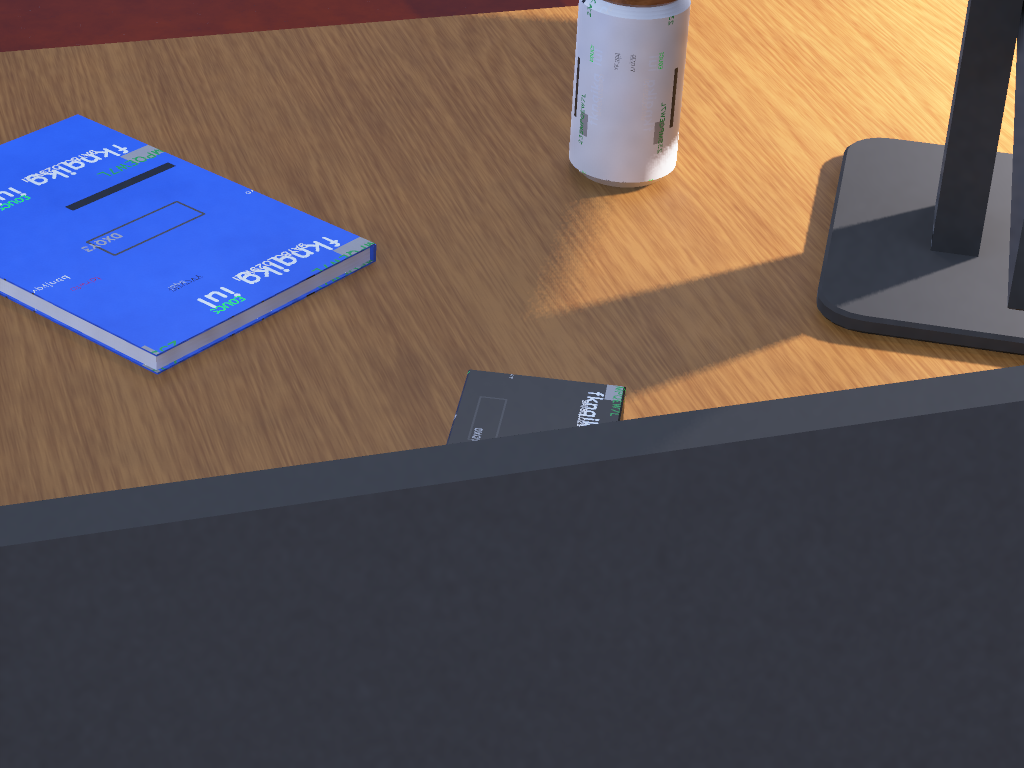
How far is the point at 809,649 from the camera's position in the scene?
74.3cm

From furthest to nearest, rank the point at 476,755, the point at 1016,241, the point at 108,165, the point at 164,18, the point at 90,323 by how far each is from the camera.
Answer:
1. the point at 164,18
2. the point at 108,165
3. the point at 90,323
4. the point at 1016,241
5. the point at 476,755

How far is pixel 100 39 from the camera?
319.1 centimetres

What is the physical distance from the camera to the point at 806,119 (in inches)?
52.52

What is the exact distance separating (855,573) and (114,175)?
1.976 feet

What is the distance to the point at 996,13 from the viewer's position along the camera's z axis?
43.39 inches

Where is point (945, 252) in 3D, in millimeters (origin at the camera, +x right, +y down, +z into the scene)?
(229, -69, 1173)

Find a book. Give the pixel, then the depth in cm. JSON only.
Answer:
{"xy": [152, 244], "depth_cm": 113.9}

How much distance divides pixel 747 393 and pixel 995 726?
0.987ft

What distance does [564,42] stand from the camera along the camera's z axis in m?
1.418

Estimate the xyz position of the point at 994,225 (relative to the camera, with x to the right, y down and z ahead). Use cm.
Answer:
(26.1, -8.6, 120.3)

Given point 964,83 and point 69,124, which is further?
point 69,124

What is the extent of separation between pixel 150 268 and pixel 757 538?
496 millimetres

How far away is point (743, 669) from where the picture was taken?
73.8 cm

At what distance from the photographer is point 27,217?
1.158m

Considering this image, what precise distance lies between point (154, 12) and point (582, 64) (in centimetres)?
217.7

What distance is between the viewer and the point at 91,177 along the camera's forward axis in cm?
120.1

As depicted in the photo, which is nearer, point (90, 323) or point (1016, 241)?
point (1016, 241)
